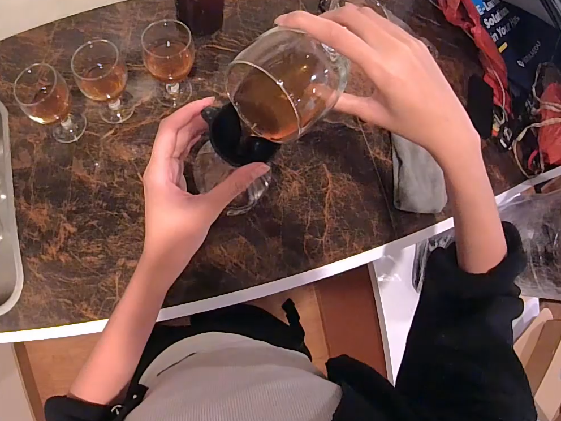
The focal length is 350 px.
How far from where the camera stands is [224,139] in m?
0.295

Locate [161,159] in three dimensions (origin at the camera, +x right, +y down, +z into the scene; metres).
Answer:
(-0.093, -0.040, 0.260)

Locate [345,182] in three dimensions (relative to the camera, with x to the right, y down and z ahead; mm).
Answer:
(114, -47, 602)

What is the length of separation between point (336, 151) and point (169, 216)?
1.332ft

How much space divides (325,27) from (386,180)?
1.477ft

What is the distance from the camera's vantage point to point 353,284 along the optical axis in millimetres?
1049

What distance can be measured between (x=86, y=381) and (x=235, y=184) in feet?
0.857

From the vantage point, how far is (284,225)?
0.561 meters

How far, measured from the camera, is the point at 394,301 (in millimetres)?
875

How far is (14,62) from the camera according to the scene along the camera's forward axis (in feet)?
1.624

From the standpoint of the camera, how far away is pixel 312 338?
1.448 metres

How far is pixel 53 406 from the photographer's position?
11.16 inches

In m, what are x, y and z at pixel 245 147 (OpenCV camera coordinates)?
(-0.030, -0.056, 0.307)

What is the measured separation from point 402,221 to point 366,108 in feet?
1.308

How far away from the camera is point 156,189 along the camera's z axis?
0.261m

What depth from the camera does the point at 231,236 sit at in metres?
0.539

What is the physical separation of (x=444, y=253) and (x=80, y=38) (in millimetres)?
724
